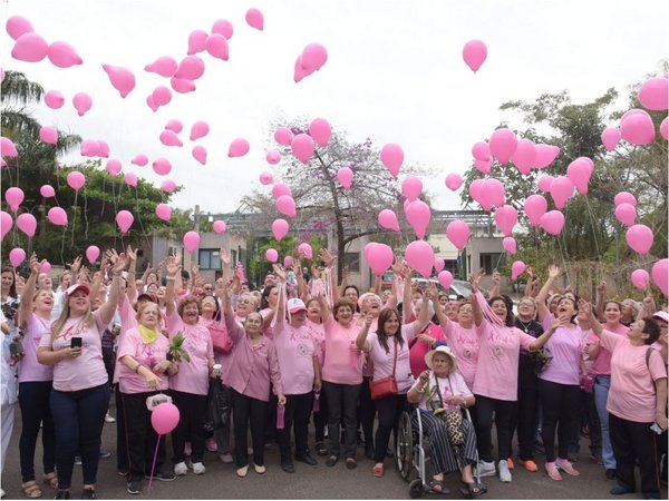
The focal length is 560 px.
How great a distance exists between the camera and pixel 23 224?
22.9 feet

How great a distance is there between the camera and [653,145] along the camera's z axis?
1303 centimetres

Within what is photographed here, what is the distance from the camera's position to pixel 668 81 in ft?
15.6

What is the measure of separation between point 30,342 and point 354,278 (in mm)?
28986

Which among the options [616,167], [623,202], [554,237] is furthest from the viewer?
[554,237]

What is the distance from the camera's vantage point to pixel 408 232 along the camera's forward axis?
16156 millimetres

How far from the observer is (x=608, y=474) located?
4.49m

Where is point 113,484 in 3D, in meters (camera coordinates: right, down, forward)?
(-1.66, 1.76, 4.17)

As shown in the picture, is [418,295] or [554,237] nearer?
[418,295]

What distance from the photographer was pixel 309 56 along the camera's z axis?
236 inches

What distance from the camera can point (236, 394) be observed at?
455cm

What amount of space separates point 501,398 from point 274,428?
210 cm

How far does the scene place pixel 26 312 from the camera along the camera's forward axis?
154 inches

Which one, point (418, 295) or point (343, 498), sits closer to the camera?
point (343, 498)

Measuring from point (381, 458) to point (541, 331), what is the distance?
179 cm

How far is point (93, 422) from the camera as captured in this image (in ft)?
12.6

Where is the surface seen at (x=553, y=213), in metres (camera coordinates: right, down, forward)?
(2.53, -0.43, 6.41)

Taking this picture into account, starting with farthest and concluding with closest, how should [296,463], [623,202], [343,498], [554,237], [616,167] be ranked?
1. [554,237]
2. [616,167]
3. [623,202]
4. [296,463]
5. [343,498]

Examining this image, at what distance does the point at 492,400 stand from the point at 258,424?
6.27 ft

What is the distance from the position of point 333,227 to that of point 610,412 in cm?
1106

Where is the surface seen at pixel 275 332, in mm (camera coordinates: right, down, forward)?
(-496, 695, 4719)

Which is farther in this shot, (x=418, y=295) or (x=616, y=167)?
(x=616, y=167)

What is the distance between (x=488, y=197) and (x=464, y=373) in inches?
84.5
